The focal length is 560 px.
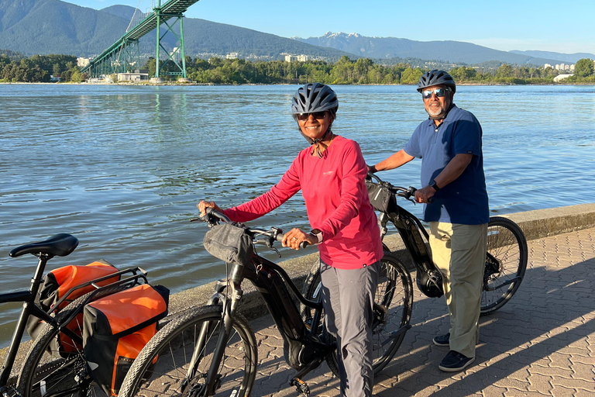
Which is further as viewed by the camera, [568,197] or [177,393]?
[568,197]

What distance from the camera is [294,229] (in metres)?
2.50

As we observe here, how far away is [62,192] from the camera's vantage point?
36.5ft

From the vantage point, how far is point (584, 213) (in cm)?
723

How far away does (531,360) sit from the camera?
3.92 meters

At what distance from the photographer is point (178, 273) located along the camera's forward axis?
6570mm

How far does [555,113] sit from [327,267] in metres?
42.0

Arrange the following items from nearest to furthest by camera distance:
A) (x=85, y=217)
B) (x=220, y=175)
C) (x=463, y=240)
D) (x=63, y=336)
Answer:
(x=63, y=336)
(x=463, y=240)
(x=85, y=217)
(x=220, y=175)

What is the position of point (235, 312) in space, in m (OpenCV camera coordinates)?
(-0.30, 0.55, 2.73)

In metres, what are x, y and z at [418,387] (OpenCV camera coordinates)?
(0.77, 1.20, 3.60)

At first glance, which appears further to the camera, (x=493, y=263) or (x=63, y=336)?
(x=493, y=263)

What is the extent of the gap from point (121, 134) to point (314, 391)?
2106 centimetres

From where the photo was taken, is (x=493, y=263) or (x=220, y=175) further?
(x=220, y=175)

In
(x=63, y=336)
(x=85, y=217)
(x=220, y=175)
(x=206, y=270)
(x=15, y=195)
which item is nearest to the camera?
(x=63, y=336)

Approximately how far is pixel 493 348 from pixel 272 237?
2.45 metres

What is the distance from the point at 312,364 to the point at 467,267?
52.4 inches

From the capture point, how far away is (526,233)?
6.73m

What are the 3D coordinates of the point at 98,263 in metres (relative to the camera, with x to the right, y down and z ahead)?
(-1.15, 0.38, 3.27)

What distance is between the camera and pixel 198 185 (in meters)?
12.1

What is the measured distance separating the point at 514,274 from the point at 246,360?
293cm

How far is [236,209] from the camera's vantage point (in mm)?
3057

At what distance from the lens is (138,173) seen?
541 inches

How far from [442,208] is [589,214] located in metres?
4.35
